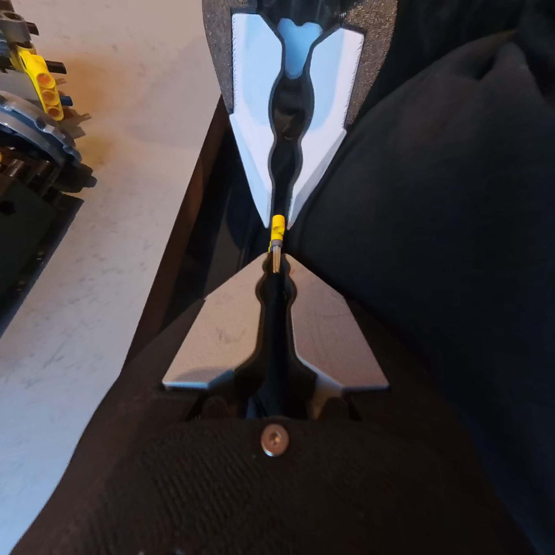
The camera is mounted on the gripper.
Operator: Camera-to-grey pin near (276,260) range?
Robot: 13.1 cm
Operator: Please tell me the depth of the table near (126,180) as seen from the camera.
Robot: 13.5 cm
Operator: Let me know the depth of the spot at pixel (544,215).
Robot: 7.8 cm
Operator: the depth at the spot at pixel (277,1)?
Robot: 11.1 cm
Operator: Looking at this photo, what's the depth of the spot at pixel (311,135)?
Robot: 12.7 cm
